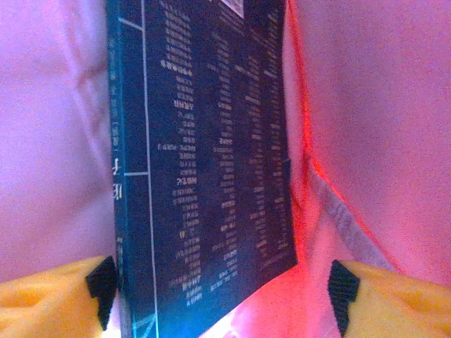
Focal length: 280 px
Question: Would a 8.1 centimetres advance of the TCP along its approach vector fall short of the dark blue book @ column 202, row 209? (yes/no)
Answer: no

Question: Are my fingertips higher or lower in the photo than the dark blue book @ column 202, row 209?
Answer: lower

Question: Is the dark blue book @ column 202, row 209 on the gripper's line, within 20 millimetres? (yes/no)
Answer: yes

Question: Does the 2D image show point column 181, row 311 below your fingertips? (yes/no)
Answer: yes

